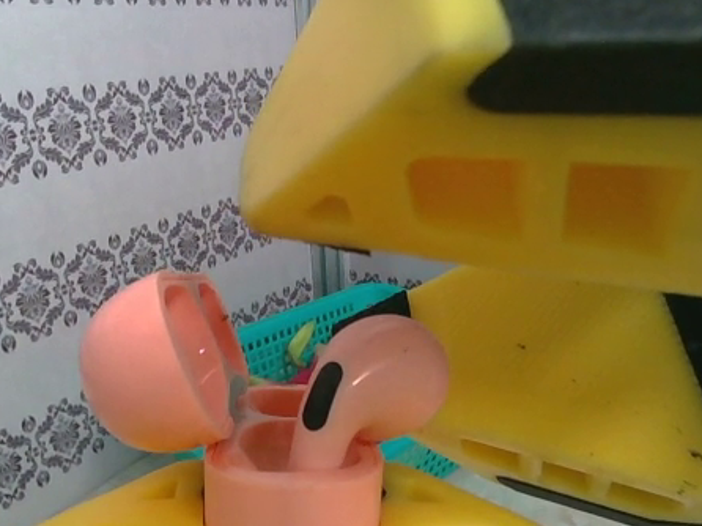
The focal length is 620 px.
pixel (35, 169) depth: 483 mm
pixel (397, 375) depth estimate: 71 mm
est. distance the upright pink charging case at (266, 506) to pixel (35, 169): 500 mm
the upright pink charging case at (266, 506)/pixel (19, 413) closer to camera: the upright pink charging case at (266, 506)
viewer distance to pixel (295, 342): 683 mm
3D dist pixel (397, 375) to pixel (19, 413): 528 mm
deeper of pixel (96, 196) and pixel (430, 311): pixel (96, 196)
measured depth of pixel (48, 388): 517 mm
